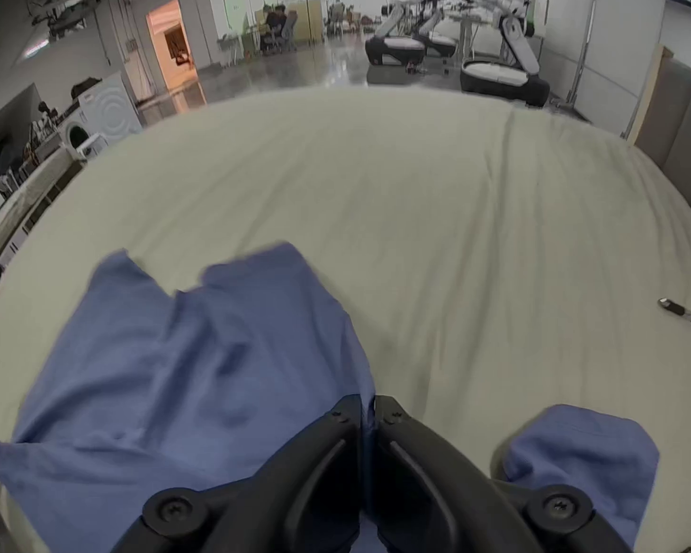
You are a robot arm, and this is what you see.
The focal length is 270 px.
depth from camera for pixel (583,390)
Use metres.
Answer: 0.139 metres
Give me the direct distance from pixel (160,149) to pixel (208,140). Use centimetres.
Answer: 17.2 centimetres
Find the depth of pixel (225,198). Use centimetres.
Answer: 31.7 centimetres
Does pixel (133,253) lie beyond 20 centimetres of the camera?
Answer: Yes
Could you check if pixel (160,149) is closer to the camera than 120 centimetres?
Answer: Yes
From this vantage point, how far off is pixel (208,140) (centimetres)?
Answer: 46.3 centimetres
